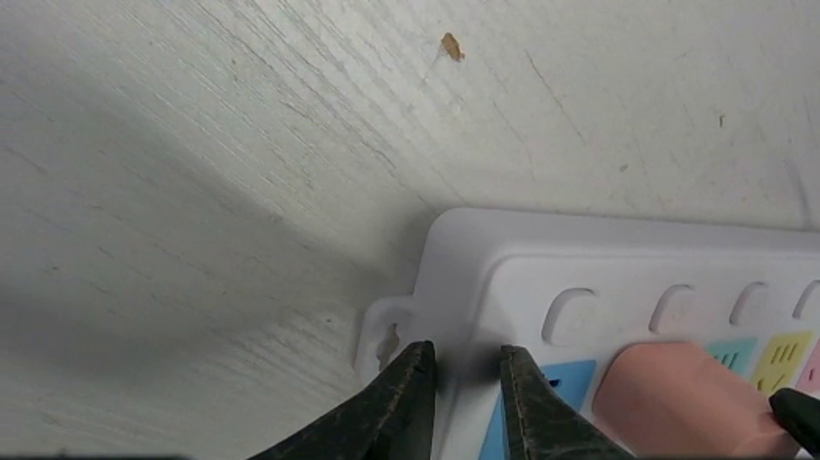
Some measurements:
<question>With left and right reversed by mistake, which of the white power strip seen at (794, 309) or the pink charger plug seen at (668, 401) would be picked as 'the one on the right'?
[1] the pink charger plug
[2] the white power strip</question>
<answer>1</answer>
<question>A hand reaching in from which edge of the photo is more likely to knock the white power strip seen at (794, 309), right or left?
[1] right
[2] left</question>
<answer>1</answer>
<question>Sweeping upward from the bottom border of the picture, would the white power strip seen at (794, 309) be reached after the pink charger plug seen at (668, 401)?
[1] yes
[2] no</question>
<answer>1</answer>
